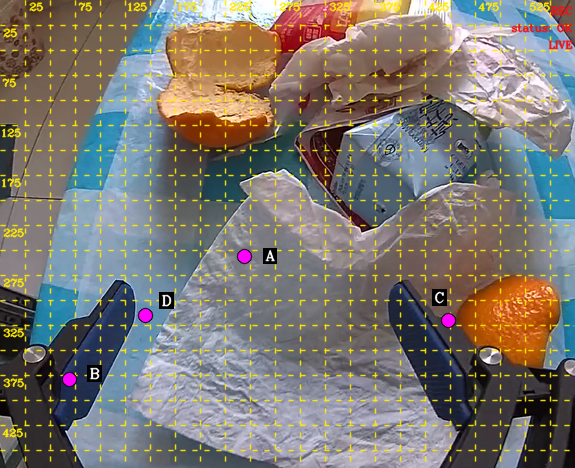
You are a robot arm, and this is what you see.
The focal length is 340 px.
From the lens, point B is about 0.063 m away.
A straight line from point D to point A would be 0.059 m long.
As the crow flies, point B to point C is 0.103 m.
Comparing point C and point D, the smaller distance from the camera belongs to point C.
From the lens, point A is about 0.136 m away.
